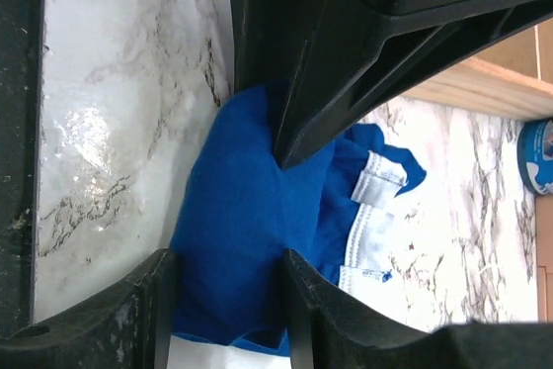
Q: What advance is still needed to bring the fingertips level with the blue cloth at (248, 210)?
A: 11 mm
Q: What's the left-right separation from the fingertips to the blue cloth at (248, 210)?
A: 7 mm to the right
